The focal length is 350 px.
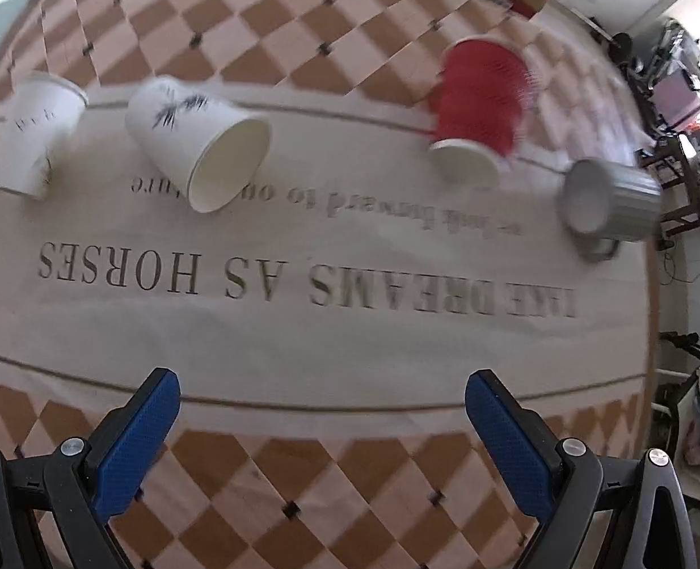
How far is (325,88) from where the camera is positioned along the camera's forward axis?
0.272m

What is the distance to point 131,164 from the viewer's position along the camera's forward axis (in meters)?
0.228

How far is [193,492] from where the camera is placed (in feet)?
0.702

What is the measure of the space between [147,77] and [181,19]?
0.274 feet

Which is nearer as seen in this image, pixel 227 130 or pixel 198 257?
pixel 227 130

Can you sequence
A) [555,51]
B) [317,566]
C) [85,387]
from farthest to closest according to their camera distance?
[555,51]
[317,566]
[85,387]

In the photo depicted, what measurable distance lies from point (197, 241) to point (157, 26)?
0.798 feet

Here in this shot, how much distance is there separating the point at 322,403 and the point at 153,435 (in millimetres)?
166

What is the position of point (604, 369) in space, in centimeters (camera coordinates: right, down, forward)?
(29.9, 10.0, 32.0)

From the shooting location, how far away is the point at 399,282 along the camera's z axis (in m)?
0.269

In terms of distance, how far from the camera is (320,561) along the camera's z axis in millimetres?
229

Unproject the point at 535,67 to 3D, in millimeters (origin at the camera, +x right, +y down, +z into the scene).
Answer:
(252, -279, 348)

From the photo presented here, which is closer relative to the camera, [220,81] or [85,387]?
[85,387]

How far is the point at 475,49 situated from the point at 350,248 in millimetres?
202

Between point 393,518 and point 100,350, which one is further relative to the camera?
point 393,518

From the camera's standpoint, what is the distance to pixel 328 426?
244 millimetres

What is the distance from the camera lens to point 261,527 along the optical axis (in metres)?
0.222

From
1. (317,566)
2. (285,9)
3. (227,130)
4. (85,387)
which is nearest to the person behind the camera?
(227,130)

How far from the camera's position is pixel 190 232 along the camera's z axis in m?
0.235

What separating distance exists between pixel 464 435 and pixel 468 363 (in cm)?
6.4

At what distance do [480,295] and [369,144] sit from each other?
158mm

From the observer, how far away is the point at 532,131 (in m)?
0.326

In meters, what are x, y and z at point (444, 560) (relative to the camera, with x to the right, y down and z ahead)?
(0.098, 0.269, 0.253)
